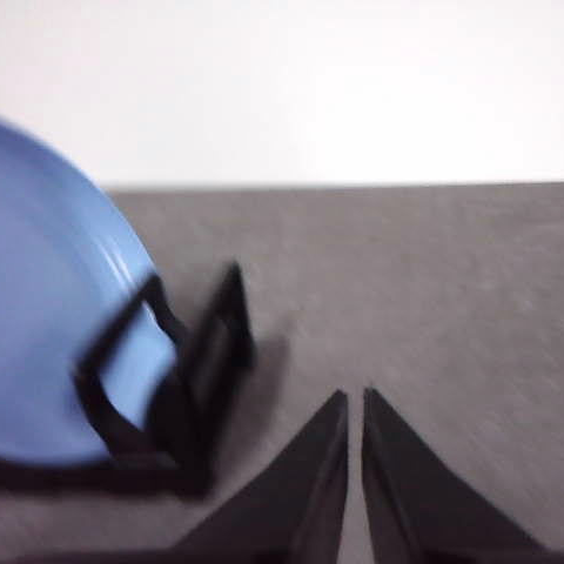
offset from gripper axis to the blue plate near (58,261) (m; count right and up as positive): (-0.19, -0.04)
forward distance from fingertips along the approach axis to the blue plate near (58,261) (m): 0.22
